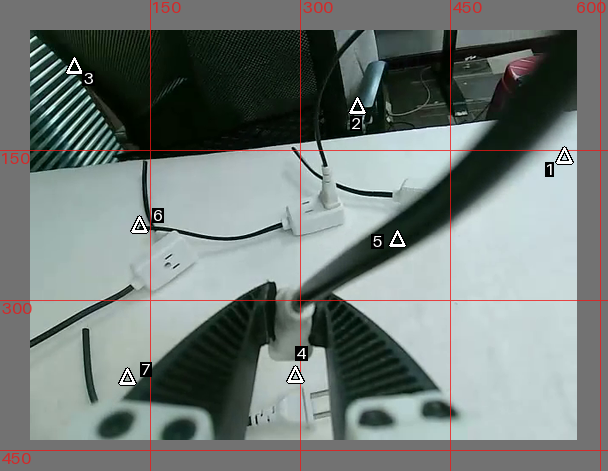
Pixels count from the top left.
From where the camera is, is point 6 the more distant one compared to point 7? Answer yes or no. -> yes
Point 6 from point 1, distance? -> about 39.1 centimetres
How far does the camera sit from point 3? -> about 58.0 centimetres
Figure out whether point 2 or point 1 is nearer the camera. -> point 1
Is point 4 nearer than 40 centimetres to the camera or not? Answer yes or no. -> yes
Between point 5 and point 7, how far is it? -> about 27.9 centimetres
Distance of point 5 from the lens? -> about 6.5 centimetres
